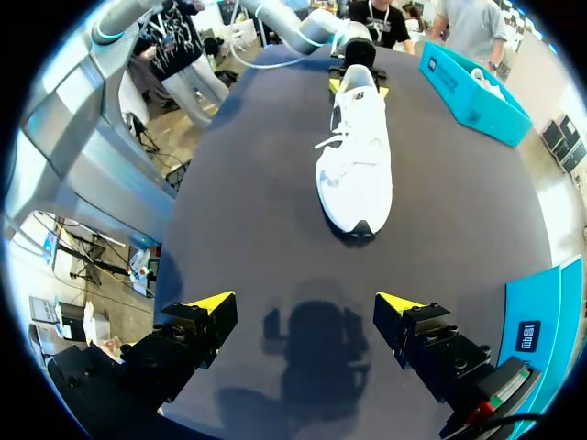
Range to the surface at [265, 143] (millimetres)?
Around 340 mm.

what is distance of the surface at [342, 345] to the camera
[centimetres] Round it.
Around 21 cm.

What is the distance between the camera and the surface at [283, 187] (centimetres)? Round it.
Around 30 cm.

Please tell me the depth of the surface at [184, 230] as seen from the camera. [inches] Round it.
Around 11 in.

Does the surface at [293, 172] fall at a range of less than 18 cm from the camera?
No.

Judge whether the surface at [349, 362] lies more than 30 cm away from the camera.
No.

